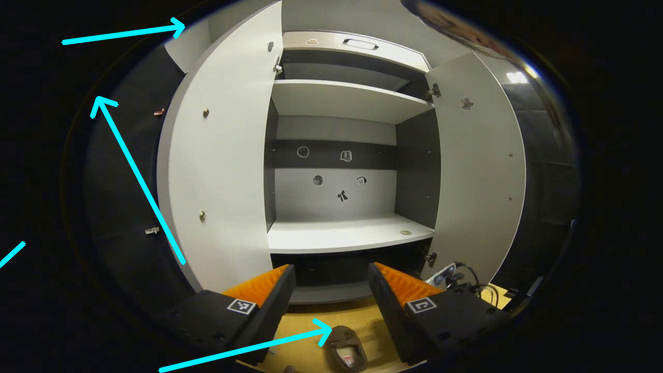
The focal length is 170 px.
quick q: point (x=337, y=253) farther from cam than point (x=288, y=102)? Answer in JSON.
{"value": true}
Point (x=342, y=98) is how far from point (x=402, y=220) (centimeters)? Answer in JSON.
{"value_cm": 52.5}
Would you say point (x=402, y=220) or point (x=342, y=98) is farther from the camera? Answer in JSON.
{"value": "point (x=402, y=220)"}
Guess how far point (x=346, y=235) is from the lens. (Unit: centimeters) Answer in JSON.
{"value_cm": 43.8}
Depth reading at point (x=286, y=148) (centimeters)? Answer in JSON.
{"value_cm": 59.4}
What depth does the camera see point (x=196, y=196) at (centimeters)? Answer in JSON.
{"value_cm": 10.4}
